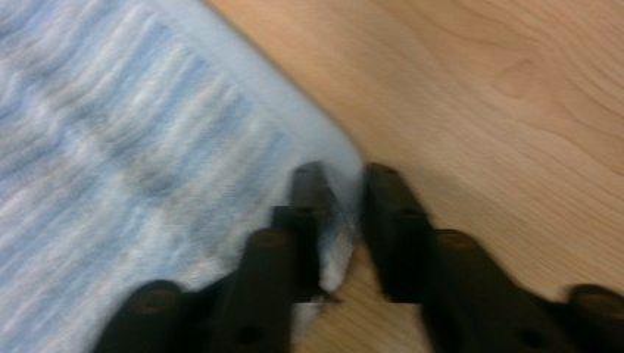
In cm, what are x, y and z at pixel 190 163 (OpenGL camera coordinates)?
(-3.6, 0.4, -9.5)

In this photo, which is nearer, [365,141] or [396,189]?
[396,189]

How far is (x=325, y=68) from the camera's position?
0.108 meters

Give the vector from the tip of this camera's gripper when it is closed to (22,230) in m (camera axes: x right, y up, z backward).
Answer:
(-0.113, -0.011, -0.002)

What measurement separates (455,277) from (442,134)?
0.203 feet

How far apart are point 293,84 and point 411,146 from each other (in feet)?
0.148

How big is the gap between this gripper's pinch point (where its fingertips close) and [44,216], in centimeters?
10.5

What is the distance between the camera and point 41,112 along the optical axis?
0.364ft

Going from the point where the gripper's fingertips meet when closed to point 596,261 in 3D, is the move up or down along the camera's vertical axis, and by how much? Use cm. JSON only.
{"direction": "down", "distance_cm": 2.1}

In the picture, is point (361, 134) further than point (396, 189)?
Yes

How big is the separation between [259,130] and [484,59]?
7.9cm

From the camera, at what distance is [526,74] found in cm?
10.7

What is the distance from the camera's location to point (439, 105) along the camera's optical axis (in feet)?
0.356

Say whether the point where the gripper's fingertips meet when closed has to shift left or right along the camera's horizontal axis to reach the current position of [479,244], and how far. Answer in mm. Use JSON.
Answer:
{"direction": "right", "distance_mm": 28}

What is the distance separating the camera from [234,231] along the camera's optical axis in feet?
0.311

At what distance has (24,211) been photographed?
0.373ft

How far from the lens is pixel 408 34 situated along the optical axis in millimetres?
107

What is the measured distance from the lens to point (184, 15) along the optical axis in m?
0.091

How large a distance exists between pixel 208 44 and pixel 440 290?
87 mm

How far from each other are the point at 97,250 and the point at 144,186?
0.082 feet

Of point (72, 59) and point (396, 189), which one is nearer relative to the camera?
point (396, 189)

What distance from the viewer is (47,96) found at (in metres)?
0.111

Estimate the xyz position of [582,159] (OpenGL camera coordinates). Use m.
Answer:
(0.094, 0.006, -0.109)

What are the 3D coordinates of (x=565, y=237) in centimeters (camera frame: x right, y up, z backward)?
(9.0, -2.1, -11.1)

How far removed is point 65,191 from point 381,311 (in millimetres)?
111
